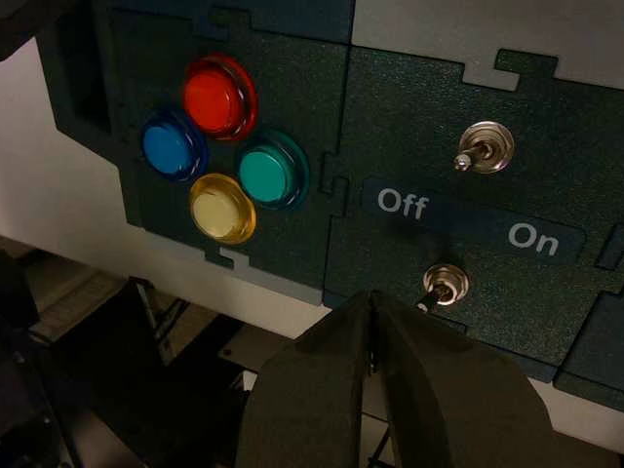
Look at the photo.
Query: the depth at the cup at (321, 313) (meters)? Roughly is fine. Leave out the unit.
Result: cup not visible
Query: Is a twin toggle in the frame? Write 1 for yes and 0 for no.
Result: 1
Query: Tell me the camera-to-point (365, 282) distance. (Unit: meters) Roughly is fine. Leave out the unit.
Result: 0.18
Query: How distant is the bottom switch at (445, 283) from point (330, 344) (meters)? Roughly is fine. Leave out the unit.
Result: 0.08
